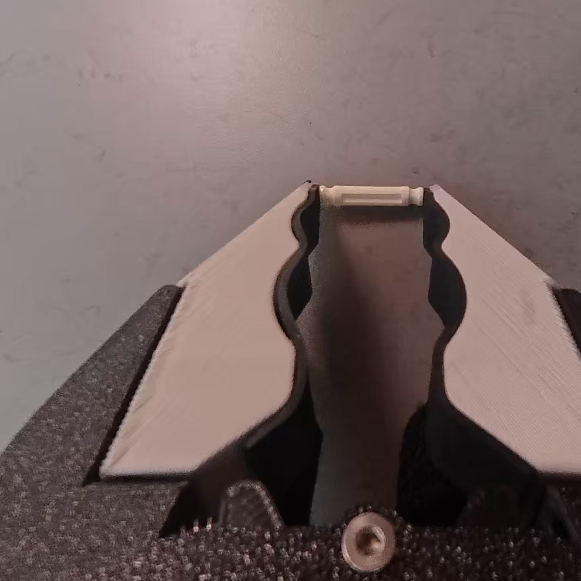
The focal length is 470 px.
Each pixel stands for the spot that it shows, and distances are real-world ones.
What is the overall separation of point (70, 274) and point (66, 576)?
0.404ft

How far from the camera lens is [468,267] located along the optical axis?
95 millimetres

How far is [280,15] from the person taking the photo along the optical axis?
0.552 ft

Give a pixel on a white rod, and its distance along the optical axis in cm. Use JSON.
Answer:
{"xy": [373, 195], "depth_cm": 14.4}

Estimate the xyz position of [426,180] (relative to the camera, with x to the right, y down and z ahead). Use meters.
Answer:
(0.046, -0.037, 0.148)

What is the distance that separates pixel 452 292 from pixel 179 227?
0.100 m

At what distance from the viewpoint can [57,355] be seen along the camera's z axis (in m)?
0.166

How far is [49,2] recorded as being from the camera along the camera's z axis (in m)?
0.189

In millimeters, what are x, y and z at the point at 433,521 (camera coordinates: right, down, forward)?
(41, 63, 134)

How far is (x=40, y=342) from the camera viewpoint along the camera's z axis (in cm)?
16.8

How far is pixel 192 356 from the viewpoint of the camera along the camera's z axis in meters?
0.085

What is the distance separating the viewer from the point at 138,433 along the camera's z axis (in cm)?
7.5

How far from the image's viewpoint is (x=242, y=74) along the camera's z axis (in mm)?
168
